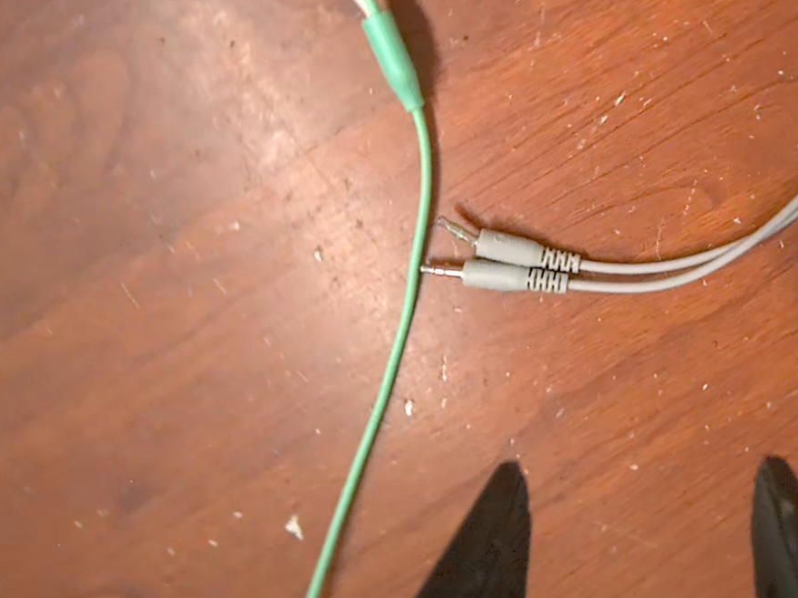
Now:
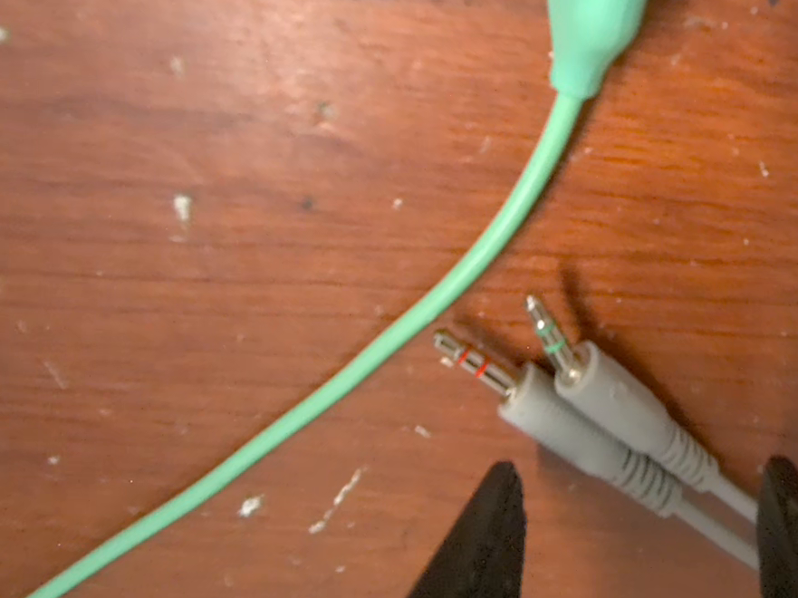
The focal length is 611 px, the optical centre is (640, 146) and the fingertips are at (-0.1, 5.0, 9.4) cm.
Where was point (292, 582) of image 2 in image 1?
[450, 450]
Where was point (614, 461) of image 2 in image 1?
[523, 277]
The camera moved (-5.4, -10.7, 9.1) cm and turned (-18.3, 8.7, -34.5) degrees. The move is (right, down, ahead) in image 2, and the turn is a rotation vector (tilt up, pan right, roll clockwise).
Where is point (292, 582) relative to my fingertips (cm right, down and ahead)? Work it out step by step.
In image 1: (450, 450)
Lens distortion: small
With the camera's turn undone = (450, 450) rotated by (18.3, -8.7, 34.5) degrees = (278, 74)
Shift in y = 74 - 582 = -508 px
Pixels from centre = 74 - 146 = -72 px
Depth = (focal length × move down - pixels from centre × move ahead) / shift = (611 × (-10.7) - (-72) × 9.1) / (-508) = (-6537.7 - (-655.2)) / (-508) = -5882.5 / (-508) = 11.6 cm
Right of the camera ≈ -6.6 cm
Down from the camera ≈ 7.8 cm
Offset = (right, down, depth) - fingertips = (-6.6, 7.8, 11.6) - (-0.1, 5.0, 9.4) = (-6.5, 2.8, 2.2) cm
Between the fingers? no
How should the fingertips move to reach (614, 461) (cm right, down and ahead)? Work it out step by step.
In image 1: (523, 277)
Lens distortion: small
With the camera's turn undone = (523, 277) rotated by (18.3, -8.7, 34.5) degrees = (429, -30)
Shift in y = -30 - 461 = -491 px
Pixels from centre = -30 - 146 = -176 px
Depth = (focal length × move down - pixels from centre × move ahead) / shift = (611 × (-10.7) - (-176) × 9.1) / (-491) = (-6537.7 - (-1601.6)) / (-491) = -4936.1 / (-491) = 10.1 cm
Right of the camera ≈ -0.4 cm
Down from the camera ≈ 4.9 cm
Offset = (right, down, depth) - fingertips = (-0.4, 4.9, 10.1) - (-0.1, 5.0, 9.4) = (-0.3, -0.1, 0.7) cm
Between the fingers? maybe
